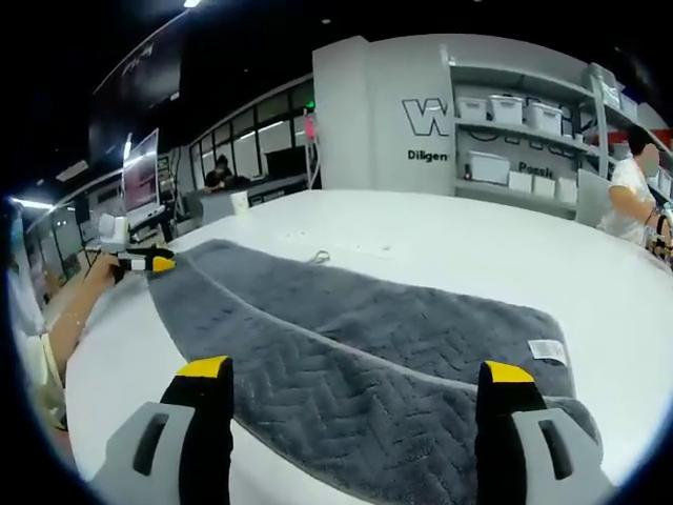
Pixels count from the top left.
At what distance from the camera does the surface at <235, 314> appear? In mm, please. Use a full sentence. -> The camera is separated from the surface at <235, 314> by 239 millimetres.
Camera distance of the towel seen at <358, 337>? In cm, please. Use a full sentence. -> From the lens, the towel seen at <358, 337> is about 19.9 centimetres away.
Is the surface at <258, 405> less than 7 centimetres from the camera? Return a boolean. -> False
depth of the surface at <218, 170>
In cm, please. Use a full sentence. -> From the viewpoint of this photo, the surface at <218, 170> is 249.9 centimetres away.
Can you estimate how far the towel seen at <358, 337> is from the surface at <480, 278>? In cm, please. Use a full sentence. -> In the real scene, the surface at <480, 278> and the towel seen at <358, 337> are separated by 19.5 centimetres, point to point.
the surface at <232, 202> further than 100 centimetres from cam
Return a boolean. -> False
